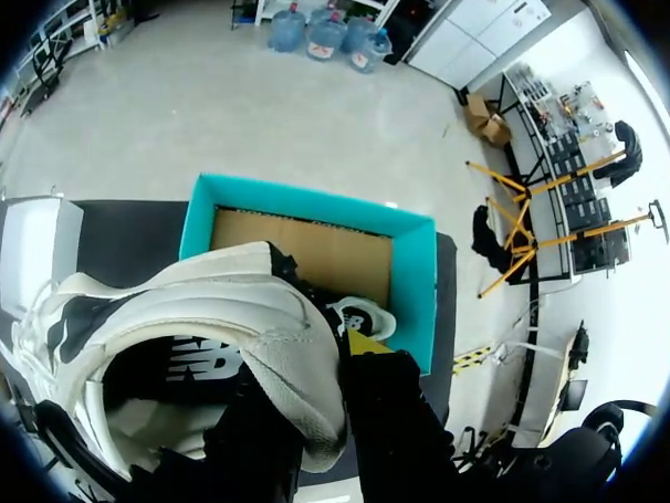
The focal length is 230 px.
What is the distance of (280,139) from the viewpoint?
1318 millimetres

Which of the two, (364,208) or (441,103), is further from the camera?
(441,103)

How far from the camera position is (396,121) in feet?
5.466

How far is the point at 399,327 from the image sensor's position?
0.461m

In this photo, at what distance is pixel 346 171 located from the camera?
4.702 feet

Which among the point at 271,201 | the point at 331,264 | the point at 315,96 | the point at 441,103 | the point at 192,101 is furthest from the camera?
the point at 441,103

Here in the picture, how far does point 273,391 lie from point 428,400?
0.655 m

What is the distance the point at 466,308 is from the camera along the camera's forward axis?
1615 mm

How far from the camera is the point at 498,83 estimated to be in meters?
1.693

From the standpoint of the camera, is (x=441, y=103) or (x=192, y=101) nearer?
(x=192, y=101)

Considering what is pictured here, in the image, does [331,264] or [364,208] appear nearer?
[364,208]

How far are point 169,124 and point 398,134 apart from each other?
66.38 inches

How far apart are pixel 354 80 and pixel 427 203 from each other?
1.225m

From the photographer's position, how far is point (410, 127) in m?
1.708

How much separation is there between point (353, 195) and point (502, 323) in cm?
188.9

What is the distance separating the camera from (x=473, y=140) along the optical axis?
6.639ft

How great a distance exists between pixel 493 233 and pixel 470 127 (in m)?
1.210

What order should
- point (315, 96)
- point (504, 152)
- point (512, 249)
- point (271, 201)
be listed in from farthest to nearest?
point (504, 152)
point (512, 249)
point (315, 96)
point (271, 201)

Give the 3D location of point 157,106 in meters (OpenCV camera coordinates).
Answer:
(-1.247, -1.012, 1.047)

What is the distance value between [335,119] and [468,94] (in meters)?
2.013

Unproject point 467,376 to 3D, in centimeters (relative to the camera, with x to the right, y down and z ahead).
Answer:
(111.8, 106.2, 154.6)

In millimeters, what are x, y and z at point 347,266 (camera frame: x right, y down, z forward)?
(27, 32, 491)

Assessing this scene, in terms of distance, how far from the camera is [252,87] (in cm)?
130.4
